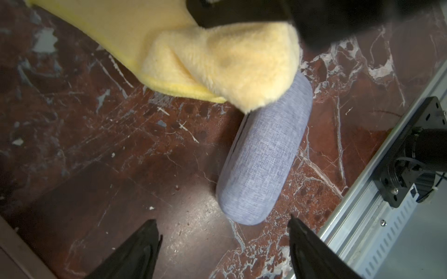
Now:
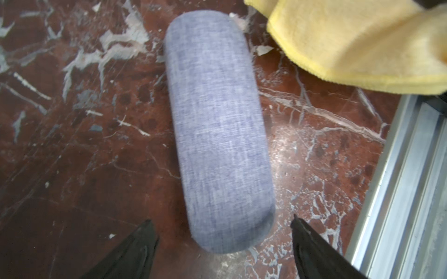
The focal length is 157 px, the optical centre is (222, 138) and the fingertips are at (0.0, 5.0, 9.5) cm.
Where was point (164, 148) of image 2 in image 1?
[206, 156]
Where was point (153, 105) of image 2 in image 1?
[208, 121]
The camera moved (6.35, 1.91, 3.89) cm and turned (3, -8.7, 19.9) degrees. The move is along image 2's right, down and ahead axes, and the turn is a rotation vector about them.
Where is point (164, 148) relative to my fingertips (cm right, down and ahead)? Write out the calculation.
In image 1: (206, 156)
Lens distortion: small
Corrected for the turn = (206, 156) rotated by (-3, 8.7, -19.9) degrees = (238, 165)
Disparity in x = 238 - 164 = 74 px
Pixels from centre = 238 - 222 = 16 px
Depth = (focal length × move right - pixels from centre × move ahead) / disparity = (157 × 6.35 - 16 × 3.89) / 74 = (996.95 - 62.24) / 74 = 934.71 / 74 = 12.6 cm
Right of the camera = (x - centre x) × depth / focal length = (164 - 222) × 12.6 / 157 = -4.7 cm
Down from the camera = (y - centre y) × depth / focal length = (148 - 138) × 12.6 / 157 = 0.8 cm
Offset = (right, down, depth) - fingertips = (-4.7, 0.8, 12.6) - (0.0, 5.0, 9.5) = (-4.7, -4.2, 3.1) cm
Is that point where the fingertips would close? no
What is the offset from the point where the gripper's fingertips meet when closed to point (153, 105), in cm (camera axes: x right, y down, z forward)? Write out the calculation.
In image 1: (208, 121)
Lens distortion: small
Corrected for the turn = (208, 121) rotated by (-3, 8.7, -19.9) degrees = (228, 131)
Disparity in x = 228 - 153 = 75 px
Pixels from centre = 228 - 222 = 6 px
Depth = (focal length × move right - pixels from centre × move ahead) / disparity = (157 × 6.35 - 6 × 3.89) / 75 = (996.95 - 23.34) / 75 = 973.61 / 75 = 13.0 cm
Right of the camera = (x - centre x) × depth / focal length = (153 - 222) × 13.0 / 157 = -5.7 cm
Down from the camera = (y - centre y) × depth / focal length = (105 - 138) × 13.0 / 157 = -2.7 cm
Offset = (right, down, depth) - fingertips = (-5.7, -2.7, 13.0) - (0.0, 5.0, 9.5) = (-5.7, -7.7, 3.5) cm
Is that point where the fingertips would close? no
